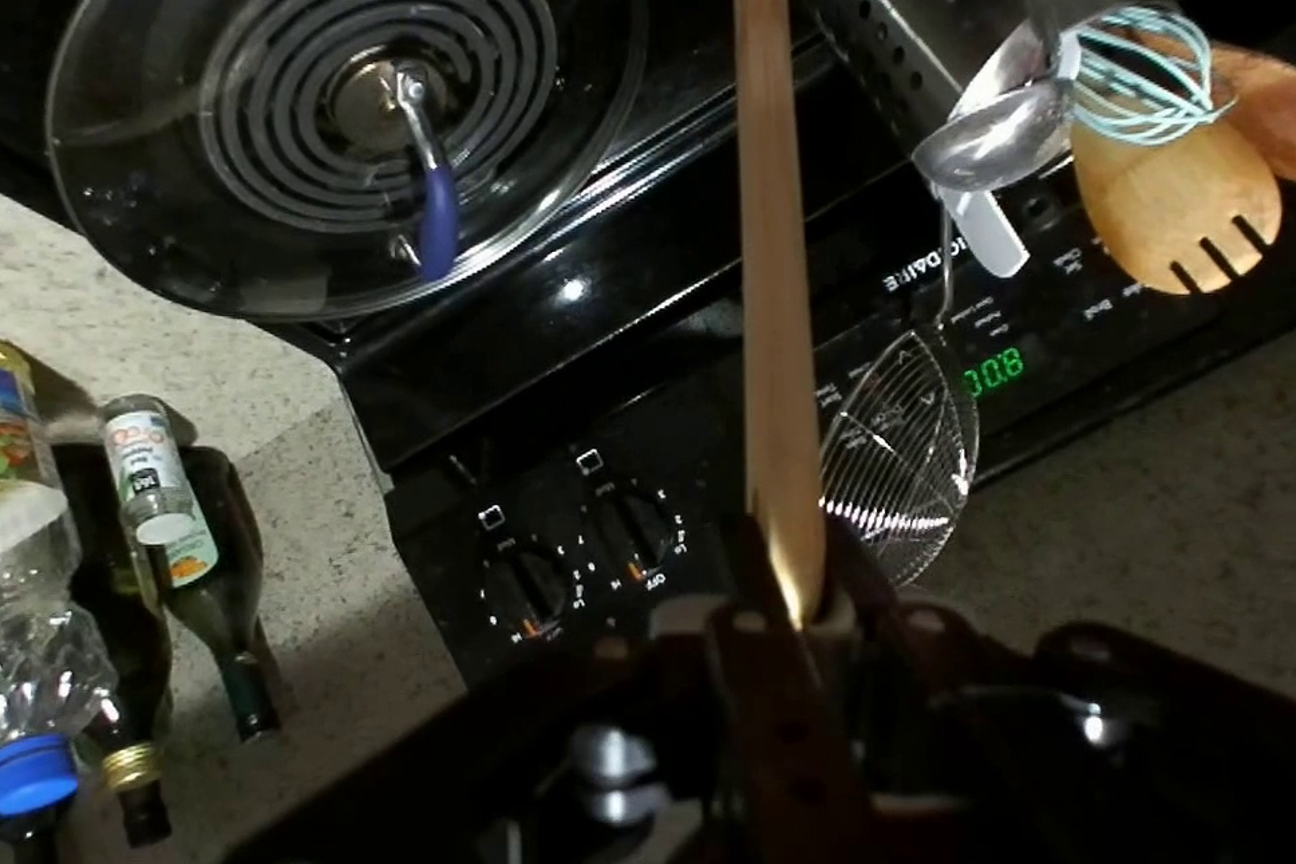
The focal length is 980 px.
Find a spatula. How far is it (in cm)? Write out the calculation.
Pixel: (1184, 198)
Edges: (1176, 139), (1178, 293)
Size in pixels = √((1178 - 1176)² + (293 - 139)²) = 154 px
Physical size ≈ 6.0 cm
Depth = focal length · physical size / size in pixels = 980 · 6.0 / 154 = 38.2 cm
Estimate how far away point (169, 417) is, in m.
0.753
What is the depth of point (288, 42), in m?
0.441
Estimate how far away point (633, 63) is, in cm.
55.2
